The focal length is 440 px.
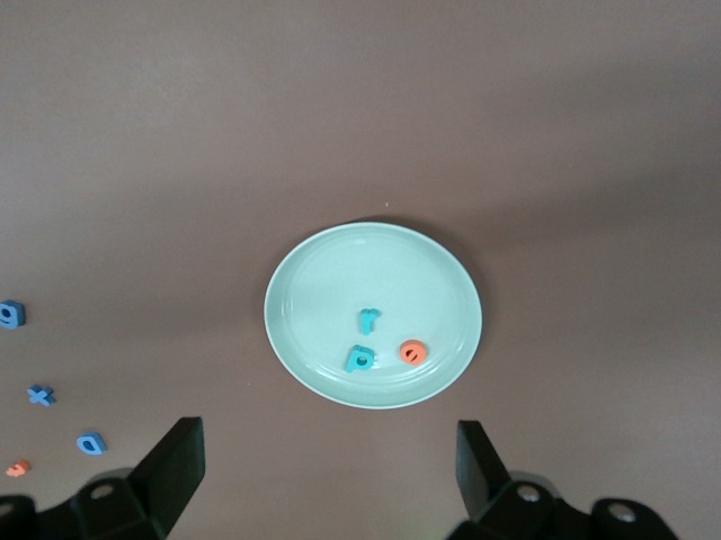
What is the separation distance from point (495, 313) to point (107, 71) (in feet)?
1.28

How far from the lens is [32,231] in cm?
42.4

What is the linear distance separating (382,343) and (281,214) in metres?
0.16

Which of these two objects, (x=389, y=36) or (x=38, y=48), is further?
(x=38, y=48)

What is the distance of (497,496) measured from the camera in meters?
0.11

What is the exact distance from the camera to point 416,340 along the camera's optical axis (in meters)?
0.42

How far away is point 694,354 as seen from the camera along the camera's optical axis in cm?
39.8

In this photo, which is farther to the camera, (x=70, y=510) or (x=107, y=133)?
(x=107, y=133)

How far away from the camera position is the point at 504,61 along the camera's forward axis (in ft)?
1.03

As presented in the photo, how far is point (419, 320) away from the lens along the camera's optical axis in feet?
1.34

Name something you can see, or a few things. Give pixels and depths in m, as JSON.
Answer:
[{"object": "green plate", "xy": [327, 280], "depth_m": 0.402}]

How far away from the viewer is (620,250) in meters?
0.36

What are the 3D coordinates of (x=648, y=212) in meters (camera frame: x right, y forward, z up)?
(0.230, 0.349, 0.048)

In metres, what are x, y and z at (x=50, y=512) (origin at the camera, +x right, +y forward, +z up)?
(-0.077, 0.107, -0.060)

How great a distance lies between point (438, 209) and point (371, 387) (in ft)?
0.64

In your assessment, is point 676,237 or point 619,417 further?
point 619,417

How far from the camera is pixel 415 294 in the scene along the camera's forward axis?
1.304 ft

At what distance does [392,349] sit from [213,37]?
1.011 ft
